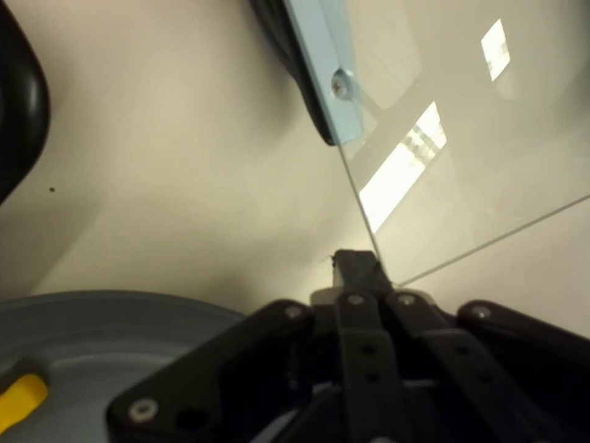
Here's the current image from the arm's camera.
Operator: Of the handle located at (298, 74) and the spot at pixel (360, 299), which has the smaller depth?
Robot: The spot at pixel (360, 299).
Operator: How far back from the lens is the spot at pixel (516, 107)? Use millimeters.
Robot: About 219 millimetres.
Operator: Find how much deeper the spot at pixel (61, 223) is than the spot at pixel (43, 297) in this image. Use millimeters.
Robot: About 28 millimetres.
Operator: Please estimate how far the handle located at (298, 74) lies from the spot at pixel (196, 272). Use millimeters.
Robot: About 92 millimetres.
